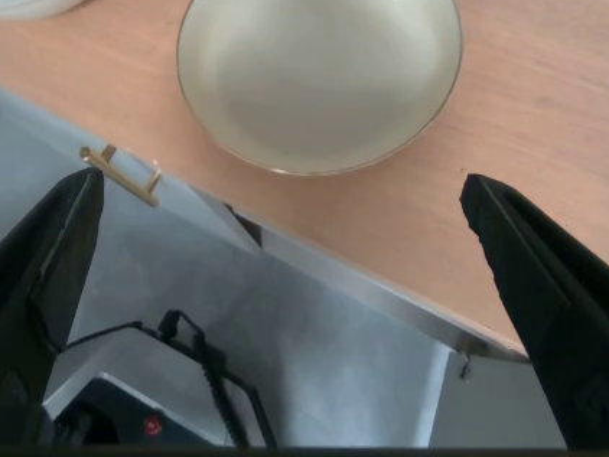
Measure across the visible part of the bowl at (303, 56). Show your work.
Actual size ≈ 14.9 cm
Endpoints: (178, 56), (461, 56)
Size in pixels = 461 − 178 = 283 px
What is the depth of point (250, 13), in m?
0.284
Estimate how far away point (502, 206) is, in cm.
10.8
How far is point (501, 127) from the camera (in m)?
0.249
